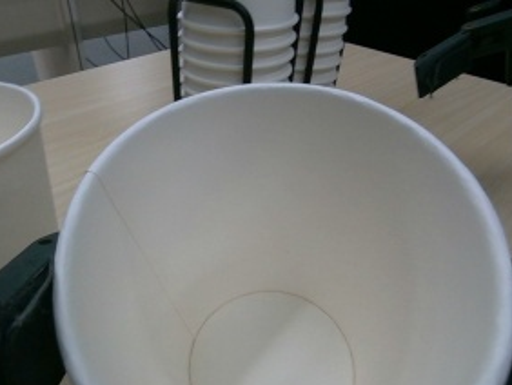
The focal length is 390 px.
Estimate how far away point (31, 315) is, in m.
0.07
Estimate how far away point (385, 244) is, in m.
0.10
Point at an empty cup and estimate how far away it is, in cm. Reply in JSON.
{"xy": [282, 273], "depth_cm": 13.6}
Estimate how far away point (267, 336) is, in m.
0.13
